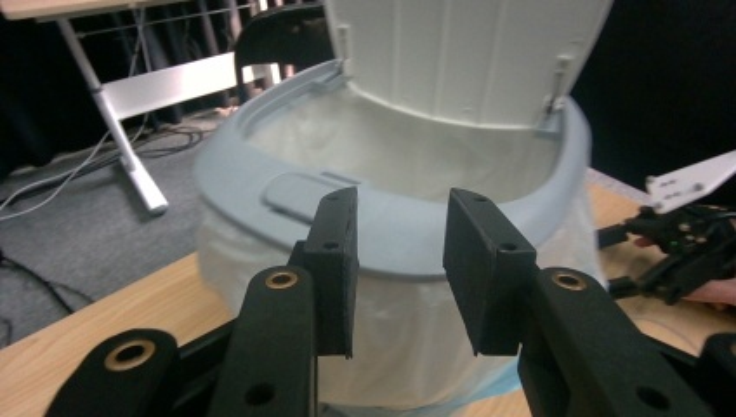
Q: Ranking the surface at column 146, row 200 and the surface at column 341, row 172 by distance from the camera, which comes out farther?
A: the surface at column 146, row 200
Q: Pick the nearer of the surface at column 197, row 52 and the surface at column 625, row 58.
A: the surface at column 625, row 58
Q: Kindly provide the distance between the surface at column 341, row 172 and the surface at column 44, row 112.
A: 190.7 cm
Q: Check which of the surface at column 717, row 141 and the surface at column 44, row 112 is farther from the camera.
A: the surface at column 44, row 112
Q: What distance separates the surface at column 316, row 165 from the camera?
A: 31.1 cm
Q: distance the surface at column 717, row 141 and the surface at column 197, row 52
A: 203.1 cm
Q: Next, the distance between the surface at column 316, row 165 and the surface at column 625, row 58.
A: 123.6 cm
